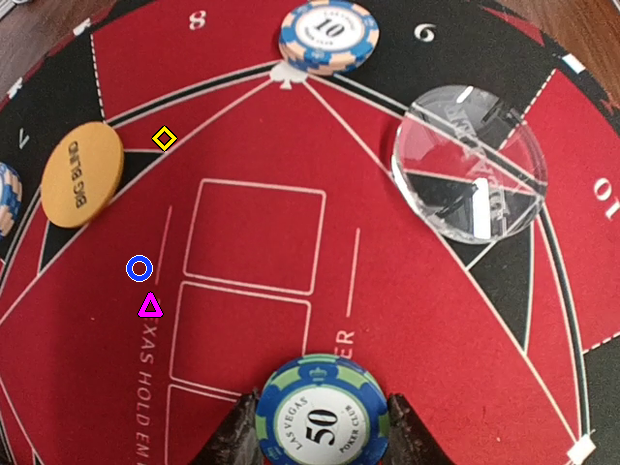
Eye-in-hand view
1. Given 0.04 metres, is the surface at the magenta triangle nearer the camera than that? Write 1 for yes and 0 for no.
0
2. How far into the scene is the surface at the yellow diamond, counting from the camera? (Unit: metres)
0.117 metres
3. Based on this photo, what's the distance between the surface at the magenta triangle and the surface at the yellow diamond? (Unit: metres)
0.065 metres
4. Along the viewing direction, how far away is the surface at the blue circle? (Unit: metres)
0.107 metres
